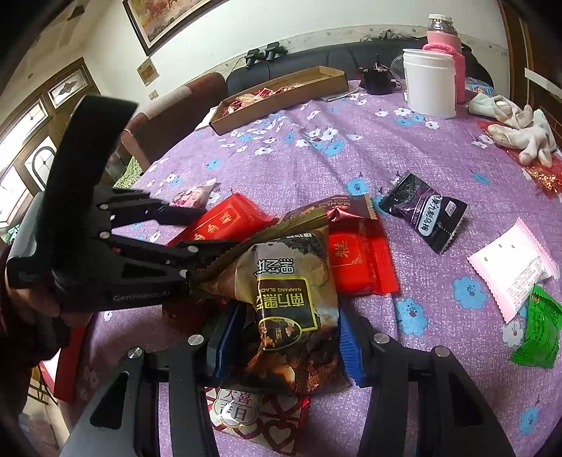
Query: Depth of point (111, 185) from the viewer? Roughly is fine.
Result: 228 cm
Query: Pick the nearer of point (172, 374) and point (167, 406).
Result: point (172, 374)
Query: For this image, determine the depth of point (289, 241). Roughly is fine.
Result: 11 cm
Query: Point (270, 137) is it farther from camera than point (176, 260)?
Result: yep
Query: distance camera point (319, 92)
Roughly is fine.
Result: 36 cm
